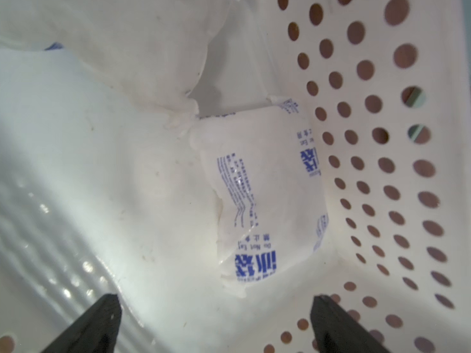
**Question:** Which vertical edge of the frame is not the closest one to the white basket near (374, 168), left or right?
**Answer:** left

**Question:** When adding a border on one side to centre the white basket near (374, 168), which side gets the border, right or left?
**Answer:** right

